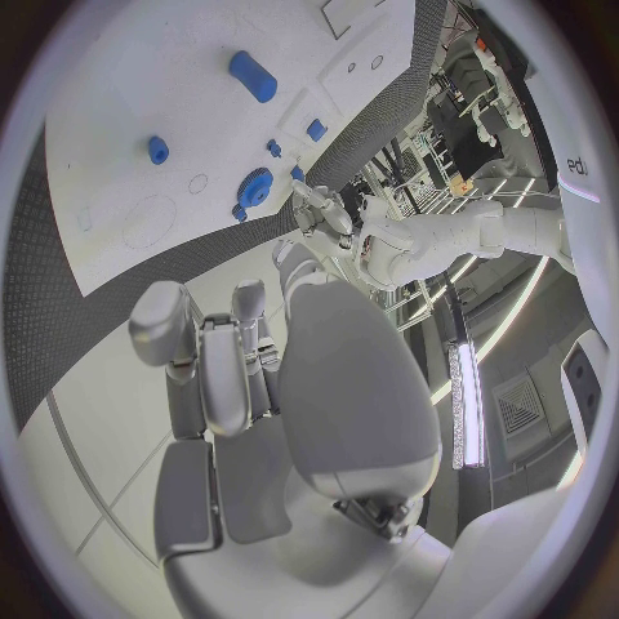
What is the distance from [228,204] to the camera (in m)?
0.23

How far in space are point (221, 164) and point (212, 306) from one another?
3.136 ft

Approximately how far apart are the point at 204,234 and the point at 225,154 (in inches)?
4.88

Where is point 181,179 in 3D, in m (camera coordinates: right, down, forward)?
(-0.124, -0.106, 0.132)

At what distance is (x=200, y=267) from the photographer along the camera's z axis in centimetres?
32.4

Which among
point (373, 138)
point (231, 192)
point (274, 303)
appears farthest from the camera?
point (274, 303)

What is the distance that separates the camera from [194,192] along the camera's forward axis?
0.529ft

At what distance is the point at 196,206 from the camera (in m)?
0.18

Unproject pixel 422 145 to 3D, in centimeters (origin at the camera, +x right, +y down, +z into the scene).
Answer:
(321.4, -356.5, 321.4)

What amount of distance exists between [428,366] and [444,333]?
514mm

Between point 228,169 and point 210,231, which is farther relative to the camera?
point 210,231

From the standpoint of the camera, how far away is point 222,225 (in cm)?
26.7

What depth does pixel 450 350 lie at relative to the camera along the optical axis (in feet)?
1.67

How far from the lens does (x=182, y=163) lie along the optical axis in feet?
0.39

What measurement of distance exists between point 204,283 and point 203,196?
938 millimetres

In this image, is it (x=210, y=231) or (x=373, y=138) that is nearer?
(x=210, y=231)

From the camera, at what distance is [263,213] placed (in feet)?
1.18

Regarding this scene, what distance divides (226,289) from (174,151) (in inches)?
41.29

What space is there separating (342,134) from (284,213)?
0.23 metres

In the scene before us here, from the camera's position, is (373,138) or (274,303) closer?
(373,138)

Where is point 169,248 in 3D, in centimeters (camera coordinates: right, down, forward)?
(-18.7, -6.9, 19.6)

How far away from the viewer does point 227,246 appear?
0.36 meters

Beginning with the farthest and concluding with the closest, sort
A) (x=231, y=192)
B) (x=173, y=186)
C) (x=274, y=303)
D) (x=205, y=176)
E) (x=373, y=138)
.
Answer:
(x=274, y=303), (x=373, y=138), (x=231, y=192), (x=205, y=176), (x=173, y=186)
